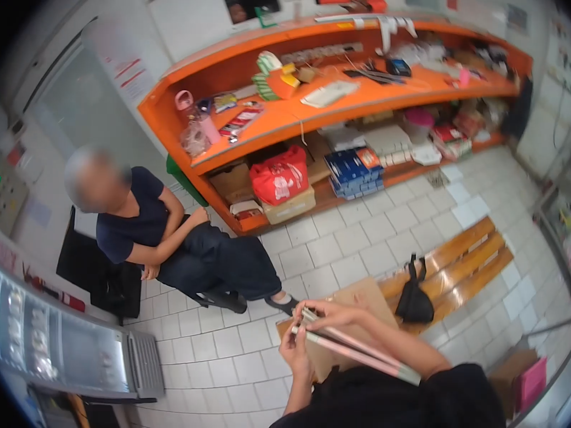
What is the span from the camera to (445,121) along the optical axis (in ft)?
4.030

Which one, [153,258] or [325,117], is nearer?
[153,258]

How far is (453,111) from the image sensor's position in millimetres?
1179

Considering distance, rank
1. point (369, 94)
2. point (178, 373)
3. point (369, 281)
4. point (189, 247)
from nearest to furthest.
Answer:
1. point (369, 281)
2. point (189, 247)
3. point (369, 94)
4. point (178, 373)

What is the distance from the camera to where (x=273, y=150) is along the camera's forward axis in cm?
130.6

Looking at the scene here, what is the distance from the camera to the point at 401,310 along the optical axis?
0.668m

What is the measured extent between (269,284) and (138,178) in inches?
27.55

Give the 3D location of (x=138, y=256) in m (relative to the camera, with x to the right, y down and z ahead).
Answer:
(-0.562, 0.155, 0.686)

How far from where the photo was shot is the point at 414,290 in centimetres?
64.8

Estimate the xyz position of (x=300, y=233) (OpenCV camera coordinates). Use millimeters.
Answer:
(98, 127, 1446)

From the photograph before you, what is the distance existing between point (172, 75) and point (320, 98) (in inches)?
30.48

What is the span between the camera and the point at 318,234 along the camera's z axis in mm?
1411

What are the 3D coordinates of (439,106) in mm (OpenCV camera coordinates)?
(1145, -835, 1218)

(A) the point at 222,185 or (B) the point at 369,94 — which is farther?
(A) the point at 222,185

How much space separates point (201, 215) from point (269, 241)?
2.138 ft

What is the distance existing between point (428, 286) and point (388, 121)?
47.70 inches

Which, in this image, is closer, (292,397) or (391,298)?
(292,397)

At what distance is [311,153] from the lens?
142.6cm

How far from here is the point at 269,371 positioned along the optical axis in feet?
3.206

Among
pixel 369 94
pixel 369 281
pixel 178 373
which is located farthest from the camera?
pixel 178 373

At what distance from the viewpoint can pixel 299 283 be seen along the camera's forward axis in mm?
1254

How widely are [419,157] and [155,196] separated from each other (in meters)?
1.618

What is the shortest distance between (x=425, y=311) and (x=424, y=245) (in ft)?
2.244
